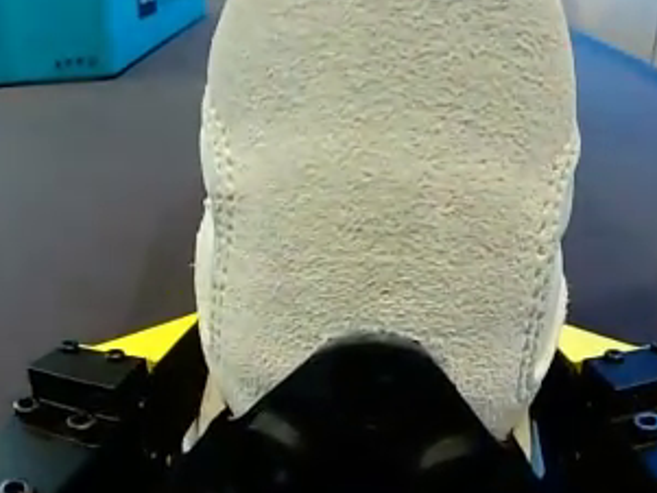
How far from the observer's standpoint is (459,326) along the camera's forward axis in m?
0.073

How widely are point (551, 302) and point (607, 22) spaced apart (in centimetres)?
250.0

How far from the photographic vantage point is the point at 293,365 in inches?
3.00

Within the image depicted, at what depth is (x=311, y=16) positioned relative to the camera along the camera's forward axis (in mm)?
62

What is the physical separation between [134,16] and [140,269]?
0.358 meters

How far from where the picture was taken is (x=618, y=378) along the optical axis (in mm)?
68

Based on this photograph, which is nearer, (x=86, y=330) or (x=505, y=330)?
(x=505, y=330)

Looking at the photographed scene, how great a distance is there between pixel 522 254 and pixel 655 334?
11.6 centimetres

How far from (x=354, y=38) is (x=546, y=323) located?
5.9 centimetres

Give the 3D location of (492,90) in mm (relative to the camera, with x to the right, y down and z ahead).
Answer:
(25, -23, 63)

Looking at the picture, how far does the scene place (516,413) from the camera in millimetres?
79

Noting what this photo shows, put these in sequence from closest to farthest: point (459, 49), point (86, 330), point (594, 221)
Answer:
point (459, 49), point (86, 330), point (594, 221)

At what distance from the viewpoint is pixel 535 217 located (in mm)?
69

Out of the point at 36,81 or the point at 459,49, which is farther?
the point at 36,81

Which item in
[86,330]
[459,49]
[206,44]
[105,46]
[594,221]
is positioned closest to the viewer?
[459,49]

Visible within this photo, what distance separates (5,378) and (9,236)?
9.2 cm

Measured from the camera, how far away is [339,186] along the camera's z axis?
0.225 ft

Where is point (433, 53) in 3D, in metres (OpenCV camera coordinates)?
(0.015, -0.028, 0.062)

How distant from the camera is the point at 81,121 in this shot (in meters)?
0.307

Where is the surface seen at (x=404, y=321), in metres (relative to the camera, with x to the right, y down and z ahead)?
(0.012, 0.012, 0.073)

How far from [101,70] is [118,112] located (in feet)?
0.344

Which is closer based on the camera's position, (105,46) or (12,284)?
(12,284)

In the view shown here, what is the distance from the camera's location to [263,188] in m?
0.071
